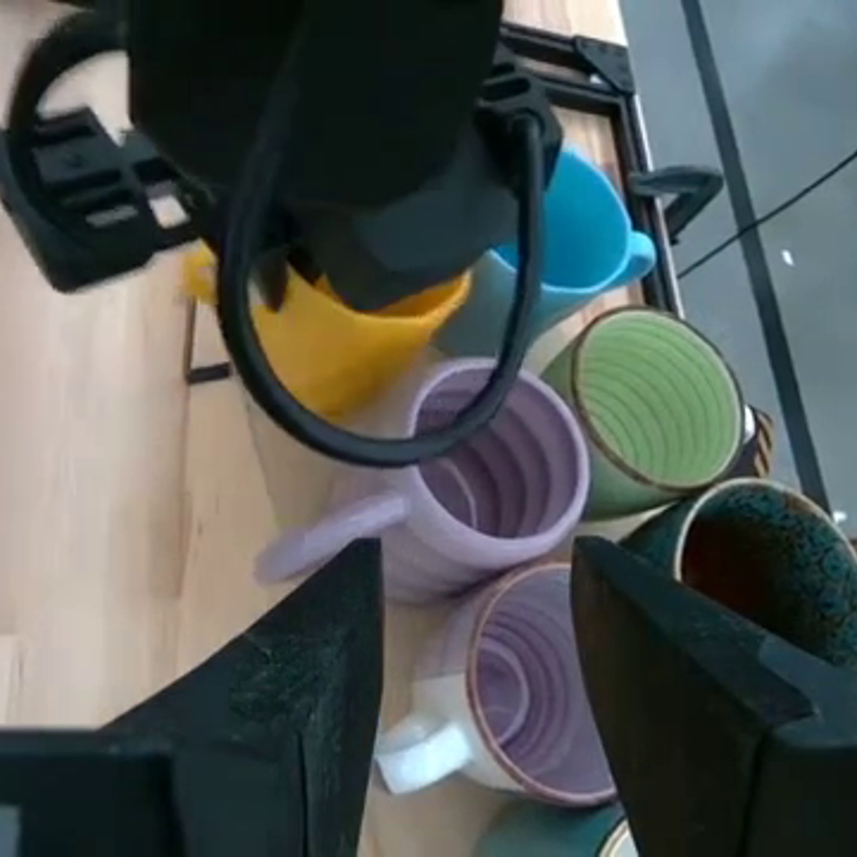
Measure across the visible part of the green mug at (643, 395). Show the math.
Actual size ~ 8.9 cm
Opposite edges: (616, 310), (677, 498)
Size in pixels = sqrt((677 - 616)**2 + (498 - 310)**2) = 198 px
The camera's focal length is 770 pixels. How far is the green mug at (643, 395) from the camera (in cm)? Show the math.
Depth = focal length * actual size / size in pixels = 770 * 8.9 / 198 = 34.6 cm
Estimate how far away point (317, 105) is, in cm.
13.5
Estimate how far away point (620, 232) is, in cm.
38.3
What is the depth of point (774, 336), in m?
1.91
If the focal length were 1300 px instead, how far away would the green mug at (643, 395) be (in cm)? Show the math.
Depth = focal length * actual size / size in pixels = 1300 * 8.9 / 198 = 58.4 cm
